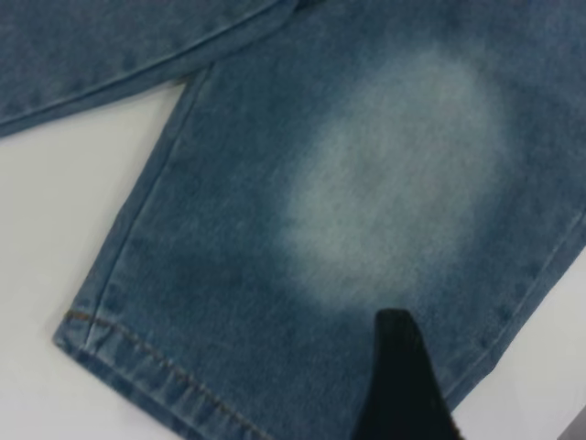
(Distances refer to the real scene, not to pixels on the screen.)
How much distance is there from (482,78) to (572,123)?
61 mm

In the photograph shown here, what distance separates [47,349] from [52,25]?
0.565 feet

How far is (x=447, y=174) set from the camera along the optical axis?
0.330 metres

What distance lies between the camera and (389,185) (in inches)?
12.84

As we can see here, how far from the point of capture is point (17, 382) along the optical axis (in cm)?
29.5

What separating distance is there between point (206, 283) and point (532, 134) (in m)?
0.210

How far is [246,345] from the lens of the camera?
31.4cm

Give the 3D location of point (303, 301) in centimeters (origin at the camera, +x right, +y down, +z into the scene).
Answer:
(0.2, 4.3, 31.8)

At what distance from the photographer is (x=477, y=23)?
13.05 inches

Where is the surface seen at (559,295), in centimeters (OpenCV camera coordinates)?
(16.2, 4.3, 35.3)

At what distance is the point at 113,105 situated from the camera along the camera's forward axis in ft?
1.016

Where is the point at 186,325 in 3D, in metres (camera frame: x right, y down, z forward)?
(-0.062, 0.055, 0.308)

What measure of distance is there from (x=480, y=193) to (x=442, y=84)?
68 mm

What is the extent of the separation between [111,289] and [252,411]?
0.103 m

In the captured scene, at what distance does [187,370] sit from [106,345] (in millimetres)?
45

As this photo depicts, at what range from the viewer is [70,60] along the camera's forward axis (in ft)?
0.994

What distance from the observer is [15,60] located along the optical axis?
0.298m

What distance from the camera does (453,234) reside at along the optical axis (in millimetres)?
329
